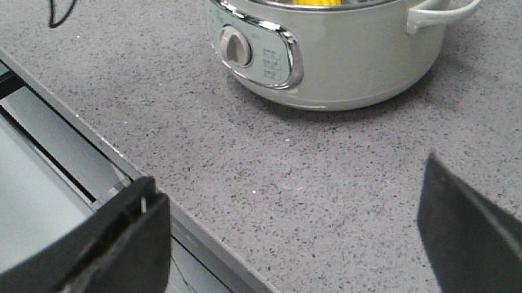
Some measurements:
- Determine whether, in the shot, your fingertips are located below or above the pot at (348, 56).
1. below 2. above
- 1.
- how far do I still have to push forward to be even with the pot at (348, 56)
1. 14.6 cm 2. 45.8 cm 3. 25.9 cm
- 3.
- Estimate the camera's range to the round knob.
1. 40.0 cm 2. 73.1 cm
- 1.
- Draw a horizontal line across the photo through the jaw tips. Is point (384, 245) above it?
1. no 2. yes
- 1.
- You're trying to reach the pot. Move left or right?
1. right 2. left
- 1.
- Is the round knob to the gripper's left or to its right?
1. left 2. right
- 1.
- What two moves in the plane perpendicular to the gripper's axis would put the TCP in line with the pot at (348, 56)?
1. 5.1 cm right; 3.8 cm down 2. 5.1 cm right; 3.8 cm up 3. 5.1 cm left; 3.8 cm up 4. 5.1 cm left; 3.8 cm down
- 1.
